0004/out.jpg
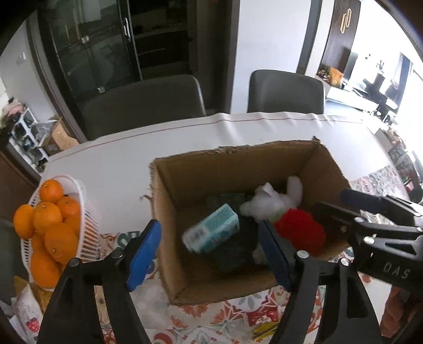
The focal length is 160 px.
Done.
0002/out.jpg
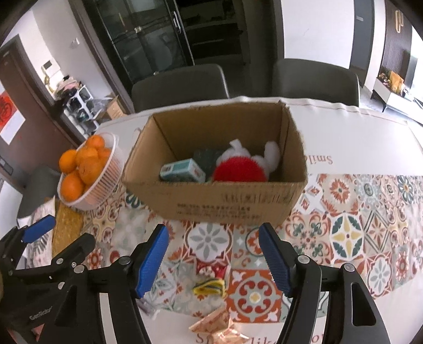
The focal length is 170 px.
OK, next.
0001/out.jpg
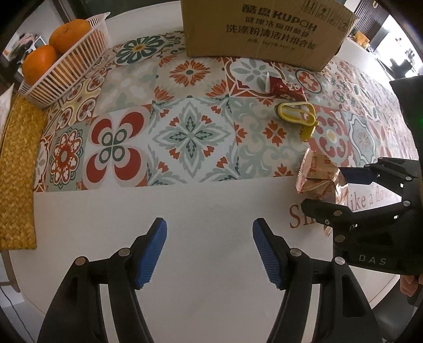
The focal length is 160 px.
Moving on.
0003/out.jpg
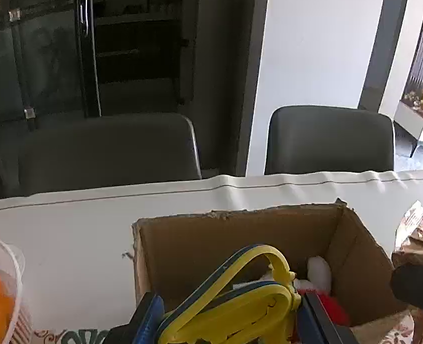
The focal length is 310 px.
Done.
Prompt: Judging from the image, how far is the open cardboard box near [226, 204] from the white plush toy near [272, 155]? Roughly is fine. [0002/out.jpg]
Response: About 14 centimetres.

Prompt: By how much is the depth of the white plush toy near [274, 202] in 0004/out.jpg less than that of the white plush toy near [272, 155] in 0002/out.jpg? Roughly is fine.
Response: 7 centimetres.

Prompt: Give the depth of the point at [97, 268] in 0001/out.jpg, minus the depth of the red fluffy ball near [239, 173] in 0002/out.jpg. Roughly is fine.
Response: -16 centimetres.

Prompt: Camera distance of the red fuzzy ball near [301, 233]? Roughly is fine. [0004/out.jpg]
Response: About 16 centimetres.

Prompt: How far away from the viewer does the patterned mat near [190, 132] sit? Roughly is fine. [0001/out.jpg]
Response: About 17 centimetres.

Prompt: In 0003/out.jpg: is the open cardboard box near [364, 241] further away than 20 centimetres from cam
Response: Yes.

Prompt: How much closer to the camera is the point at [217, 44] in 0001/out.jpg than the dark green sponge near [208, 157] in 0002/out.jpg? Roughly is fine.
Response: 17 centimetres.

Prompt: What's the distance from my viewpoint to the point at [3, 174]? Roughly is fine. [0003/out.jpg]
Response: About 149 centimetres.

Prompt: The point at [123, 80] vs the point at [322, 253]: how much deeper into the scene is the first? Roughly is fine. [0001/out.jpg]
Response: About 4 centimetres.

